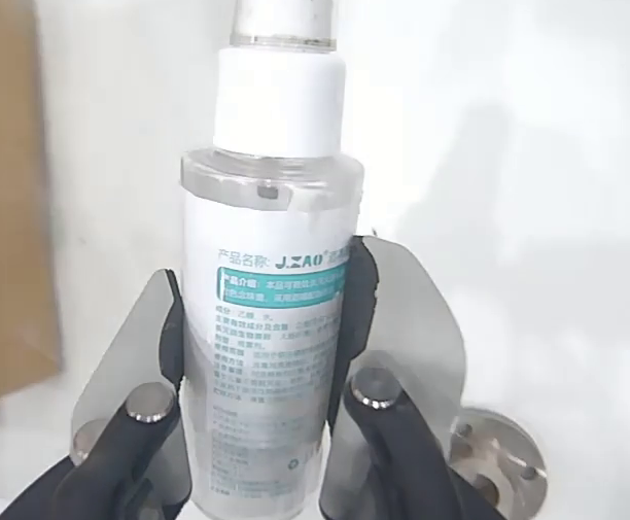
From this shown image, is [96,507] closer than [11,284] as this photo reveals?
Yes

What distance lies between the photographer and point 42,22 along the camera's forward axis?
0.275 metres

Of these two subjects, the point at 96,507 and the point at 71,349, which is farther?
the point at 71,349

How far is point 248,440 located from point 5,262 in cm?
22.1

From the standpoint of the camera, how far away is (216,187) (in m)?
0.088

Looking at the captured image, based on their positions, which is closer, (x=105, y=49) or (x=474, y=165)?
(x=474, y=165)

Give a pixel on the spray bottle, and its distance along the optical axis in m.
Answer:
(273, 211), 0.088 m

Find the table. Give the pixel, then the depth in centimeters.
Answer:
[504,15], 20.3 centimeters

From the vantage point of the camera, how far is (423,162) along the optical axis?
0.711 feet

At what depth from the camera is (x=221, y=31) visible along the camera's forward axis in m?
0.241

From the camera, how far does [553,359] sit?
0.206 m

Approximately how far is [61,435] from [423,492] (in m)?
0.301

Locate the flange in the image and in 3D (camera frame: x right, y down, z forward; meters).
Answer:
(499, 457), at (0.076, 0.083, 0.206)

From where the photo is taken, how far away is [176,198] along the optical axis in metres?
0.256

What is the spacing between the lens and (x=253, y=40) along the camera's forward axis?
0.089 metres

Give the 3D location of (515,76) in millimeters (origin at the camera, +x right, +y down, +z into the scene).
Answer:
(78, -72, 203)

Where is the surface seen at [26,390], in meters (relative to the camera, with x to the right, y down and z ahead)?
(-0.193, 0.087, 0.304)

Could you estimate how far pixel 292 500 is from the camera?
0.375 ft

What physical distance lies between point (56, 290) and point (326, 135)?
25.6cm

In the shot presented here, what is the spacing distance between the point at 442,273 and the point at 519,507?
0.102m
